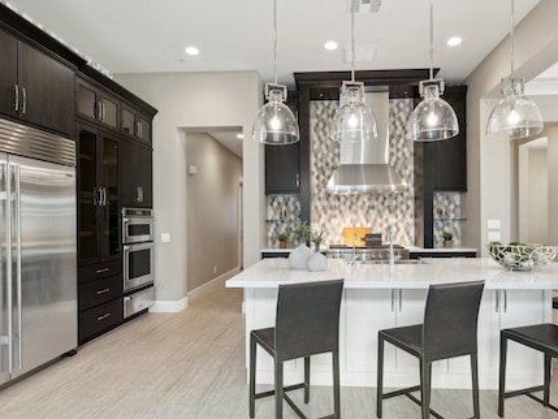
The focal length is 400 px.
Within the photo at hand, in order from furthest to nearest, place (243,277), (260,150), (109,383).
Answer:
1. (260,150)
2. (109,383)
3. (243,277)

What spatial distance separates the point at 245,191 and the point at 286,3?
2.33 m

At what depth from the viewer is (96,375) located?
325 centimetres

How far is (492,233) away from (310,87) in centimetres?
306

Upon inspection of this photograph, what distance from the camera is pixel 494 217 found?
4.84m

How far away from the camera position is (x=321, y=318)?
217 cm

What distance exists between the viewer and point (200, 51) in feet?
15.9

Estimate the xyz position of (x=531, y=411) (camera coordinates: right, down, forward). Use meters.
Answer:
(1.61, 1.29, 2.35)

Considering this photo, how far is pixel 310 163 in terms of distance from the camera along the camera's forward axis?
5728mm

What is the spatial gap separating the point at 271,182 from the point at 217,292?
2421 mm

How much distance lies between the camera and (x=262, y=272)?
282 centimetres

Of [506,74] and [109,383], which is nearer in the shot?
[109,383]

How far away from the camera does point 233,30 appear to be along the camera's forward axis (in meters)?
4.32

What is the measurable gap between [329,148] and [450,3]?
2687 millimetres

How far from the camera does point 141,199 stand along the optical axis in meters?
5.20

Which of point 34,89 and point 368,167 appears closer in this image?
point 34,89

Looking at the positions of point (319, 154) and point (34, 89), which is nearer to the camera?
point (34, 89)

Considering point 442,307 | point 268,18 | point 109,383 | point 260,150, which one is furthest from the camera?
point 260,150

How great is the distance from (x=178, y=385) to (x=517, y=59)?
14.4ft

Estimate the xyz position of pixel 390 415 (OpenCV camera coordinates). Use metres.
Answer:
(0.70, 1.29, 2.37)

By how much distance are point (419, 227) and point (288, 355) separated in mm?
4156

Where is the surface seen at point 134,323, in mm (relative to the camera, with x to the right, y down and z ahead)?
(-1733, 1387, 4890)

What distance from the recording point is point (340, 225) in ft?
19.7
